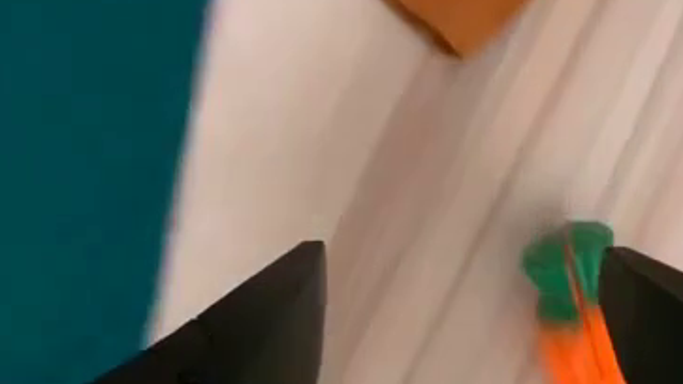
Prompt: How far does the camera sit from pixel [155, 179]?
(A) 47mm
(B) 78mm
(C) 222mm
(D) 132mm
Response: (C) 222mm

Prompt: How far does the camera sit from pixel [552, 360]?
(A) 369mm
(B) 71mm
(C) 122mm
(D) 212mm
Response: (D) 212mm

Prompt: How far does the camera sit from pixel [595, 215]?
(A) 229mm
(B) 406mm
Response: (A) 229mm

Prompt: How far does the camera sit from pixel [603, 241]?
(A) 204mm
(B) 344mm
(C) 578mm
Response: (A) 204mm

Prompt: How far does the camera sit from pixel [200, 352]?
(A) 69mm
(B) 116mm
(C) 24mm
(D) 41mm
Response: (A) 69mm

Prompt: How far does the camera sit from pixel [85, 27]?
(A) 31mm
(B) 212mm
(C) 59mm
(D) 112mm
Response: (B) 212mm

